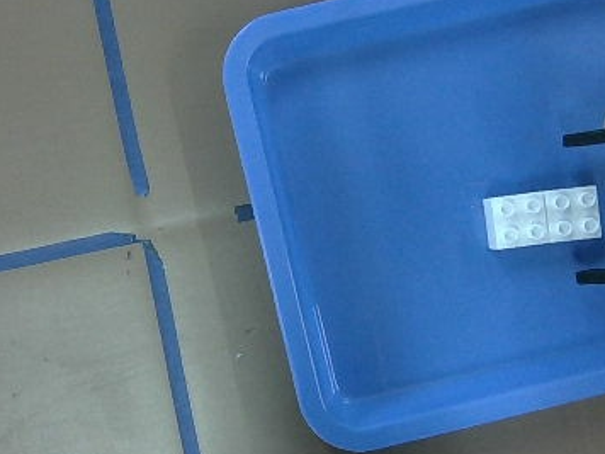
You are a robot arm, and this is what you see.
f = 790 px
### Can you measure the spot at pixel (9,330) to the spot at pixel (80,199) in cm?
9.3

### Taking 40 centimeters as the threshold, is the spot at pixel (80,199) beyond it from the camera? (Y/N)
Y

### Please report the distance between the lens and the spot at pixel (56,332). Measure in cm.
49.5

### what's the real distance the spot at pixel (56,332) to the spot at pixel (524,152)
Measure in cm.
31.7

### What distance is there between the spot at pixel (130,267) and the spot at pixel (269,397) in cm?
12.0

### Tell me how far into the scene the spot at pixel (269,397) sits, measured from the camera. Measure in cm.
49.8

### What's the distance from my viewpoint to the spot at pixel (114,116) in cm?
49.6

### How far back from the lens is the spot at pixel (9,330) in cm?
49.4

